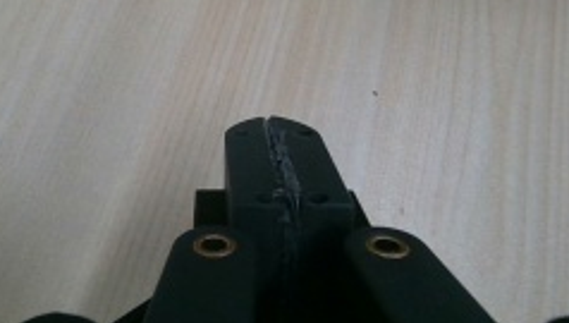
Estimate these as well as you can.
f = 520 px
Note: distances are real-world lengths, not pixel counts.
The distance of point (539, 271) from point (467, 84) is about 5.6cm.
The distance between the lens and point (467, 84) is 16.4cm.
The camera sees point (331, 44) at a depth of 15.7cm.
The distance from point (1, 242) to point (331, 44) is 10.6cm.
